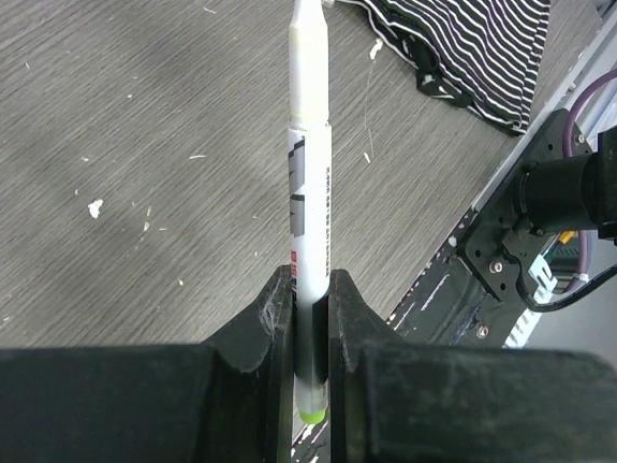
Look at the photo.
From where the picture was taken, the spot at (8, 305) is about 0.212 m away.
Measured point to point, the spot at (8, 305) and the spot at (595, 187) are 0.382 m apart.
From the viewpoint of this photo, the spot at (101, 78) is 0.236 m away.
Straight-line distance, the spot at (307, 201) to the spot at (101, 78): 0.197 m.
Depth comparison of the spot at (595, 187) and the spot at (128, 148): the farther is the spot at (595, 187).
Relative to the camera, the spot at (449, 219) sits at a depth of 0.344 m.
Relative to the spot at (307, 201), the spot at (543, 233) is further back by 0.270 m.
